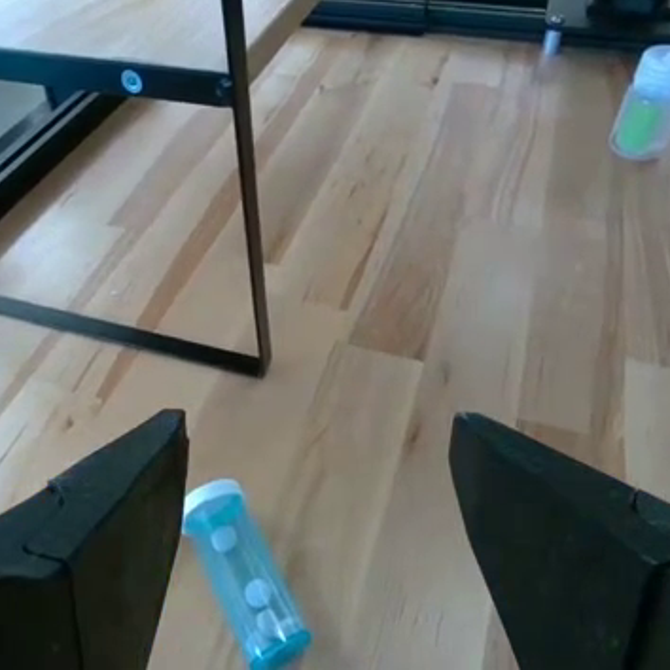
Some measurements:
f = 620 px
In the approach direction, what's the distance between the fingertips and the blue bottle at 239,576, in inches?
That'd be 2.9 in.
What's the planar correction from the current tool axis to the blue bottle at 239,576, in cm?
Move the gripper 2.3 cm left and 9.5 cm down.
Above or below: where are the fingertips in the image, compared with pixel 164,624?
The fingertips appear above pixel 164,624 in the image.
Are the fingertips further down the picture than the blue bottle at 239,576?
No.
